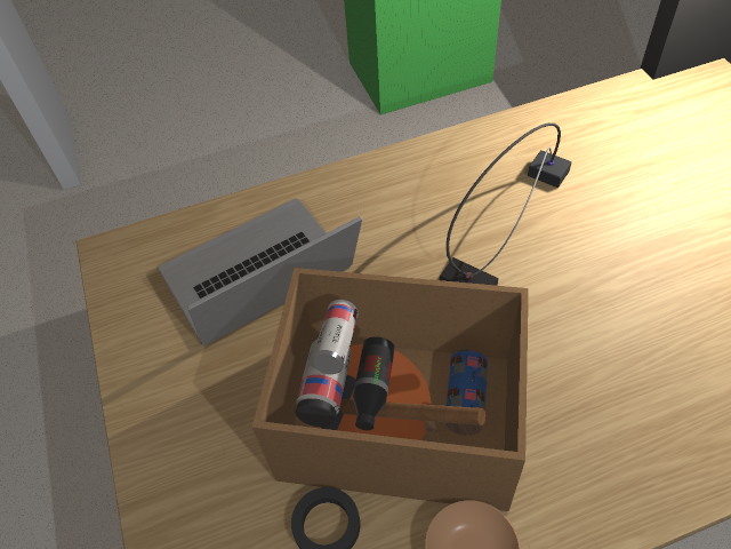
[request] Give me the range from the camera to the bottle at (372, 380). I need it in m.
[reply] 1.11 m.
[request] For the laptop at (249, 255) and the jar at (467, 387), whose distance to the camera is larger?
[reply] The laptop.
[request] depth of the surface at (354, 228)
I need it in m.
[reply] 1.30 m.
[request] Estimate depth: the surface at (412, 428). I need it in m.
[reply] 1.23 m.
